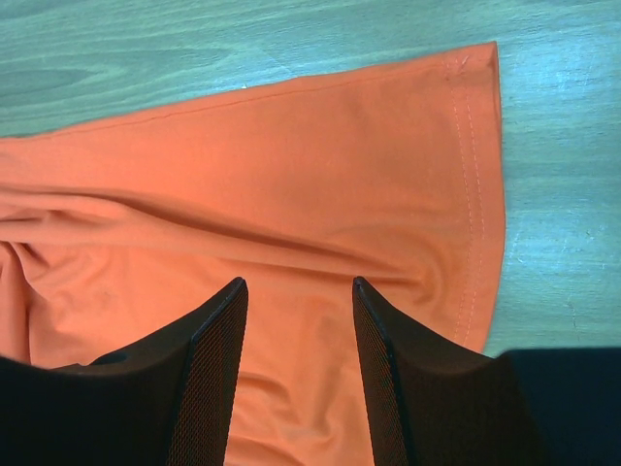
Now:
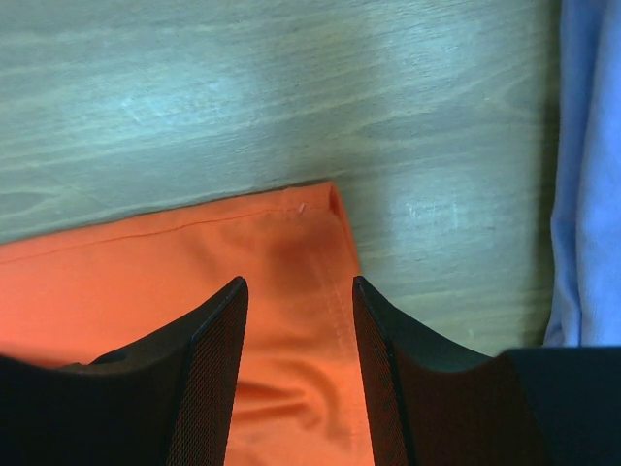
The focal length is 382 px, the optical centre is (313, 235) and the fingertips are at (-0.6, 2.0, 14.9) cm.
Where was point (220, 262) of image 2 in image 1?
[373, 121]
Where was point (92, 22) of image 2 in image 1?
out of view
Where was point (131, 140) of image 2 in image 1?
[318, 0]
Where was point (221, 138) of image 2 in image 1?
out of view
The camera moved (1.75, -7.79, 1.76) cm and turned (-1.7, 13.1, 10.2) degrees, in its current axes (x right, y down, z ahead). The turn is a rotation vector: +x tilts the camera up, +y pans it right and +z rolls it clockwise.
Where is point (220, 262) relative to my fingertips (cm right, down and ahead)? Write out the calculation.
Same point in image 1: (373, 121)
Lens distortion: small
Without the rotation = (373, 121) rotated by (1.7, -13.1, -10.2) degrees = (263, 108)
Shift in y = 108 - 262 = -154 px
Pixels from centre = 108 - 235 = -127 px
Depth = (focal length · move down - pixels from centre · move ahead) / shift = (382 · (-7.79) - (-127) · 1.76) / (-154) = (-2975.78 - (-223.52)) / (-154) = -2752.26 / (-154) = 17.9 cm
Right of the camera = (x - centre x) · depth / focal length = (220 - 313) · 17.9 / 382 = -4.4 cm
Down from the camera = (y - centre y) · depth / focal length = (262 - 235) · 17.9 / 382 = 1.3 cm
Offset = (right, down, depth) - fingertips = (-4.4, 1.3, 17.9) - (-0.6, 2.0, 14.9) = (-3.8, -0.7, 3.0) cm
Between the fingers? no
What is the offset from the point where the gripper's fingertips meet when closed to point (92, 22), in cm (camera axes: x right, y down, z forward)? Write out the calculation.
Same point in image 1: out of view, so can't triangulate
Depth by eye ≈ 14.4 cm
Right of the camera = (x - centre x) · depth / focal length = (92 - 313) · 14.4 / 382 = -8.3 cm
Down from the camera = (y - centre y) · depth / focal length = (22 - 235) · 14.4 / 382 = -8.0 cm
Offset = (right, down, depth) - fingertips = (-8.3, -8.0, 14.4) - (-0.6, 2.0, 14.9) = (-7.7, -10.0, -0.5) cm
Between the fingers? no
